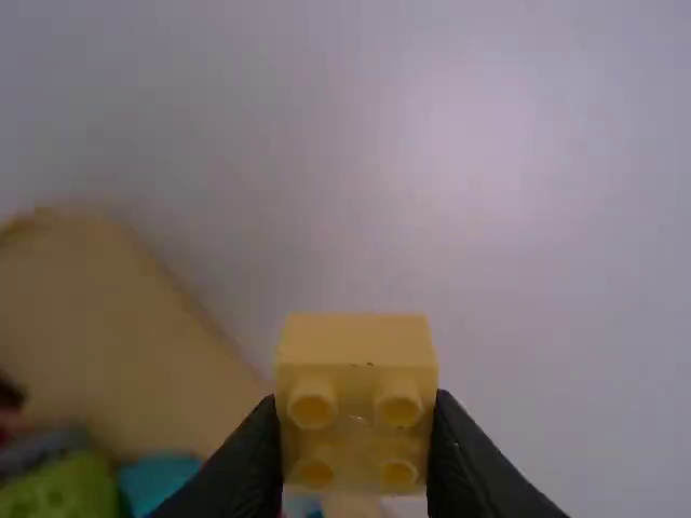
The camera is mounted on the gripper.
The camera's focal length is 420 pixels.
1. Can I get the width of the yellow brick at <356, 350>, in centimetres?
~3.1cm
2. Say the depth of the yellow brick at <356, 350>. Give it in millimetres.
~85mm
